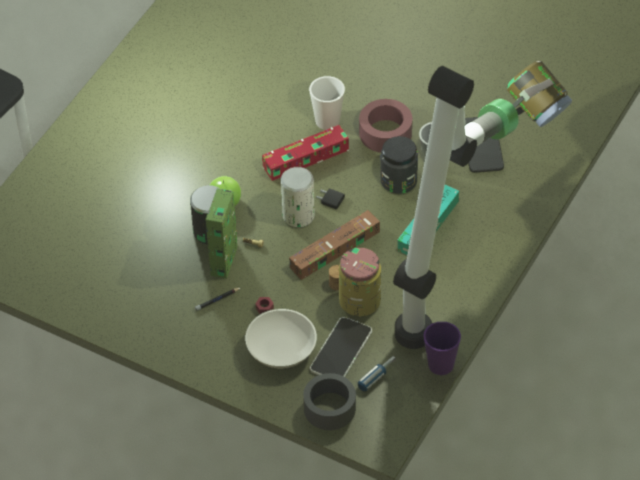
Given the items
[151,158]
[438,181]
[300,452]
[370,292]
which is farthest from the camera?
[300,452]

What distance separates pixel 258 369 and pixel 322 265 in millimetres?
285

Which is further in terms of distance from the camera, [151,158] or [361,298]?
[151,158]

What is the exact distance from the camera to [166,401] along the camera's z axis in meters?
5.390

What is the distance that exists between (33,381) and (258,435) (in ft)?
1.881

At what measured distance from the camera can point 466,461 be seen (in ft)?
17.277

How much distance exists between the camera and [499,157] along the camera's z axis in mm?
4751

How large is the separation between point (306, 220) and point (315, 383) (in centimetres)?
43.5

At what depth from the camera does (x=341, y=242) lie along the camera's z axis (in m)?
4.576

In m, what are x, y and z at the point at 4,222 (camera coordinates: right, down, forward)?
(-0.658, -0.037, 4.672)

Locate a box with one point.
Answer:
[334, 244]

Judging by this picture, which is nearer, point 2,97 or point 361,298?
point 361,298

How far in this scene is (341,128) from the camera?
476.7cm

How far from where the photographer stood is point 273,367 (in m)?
4.392

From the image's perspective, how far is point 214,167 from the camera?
15.610 feet

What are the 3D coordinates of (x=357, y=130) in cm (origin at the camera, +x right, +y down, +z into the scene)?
(8.1, -23.6, 481.8)

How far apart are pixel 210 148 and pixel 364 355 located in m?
0.640

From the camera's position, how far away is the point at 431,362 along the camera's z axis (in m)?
4.378
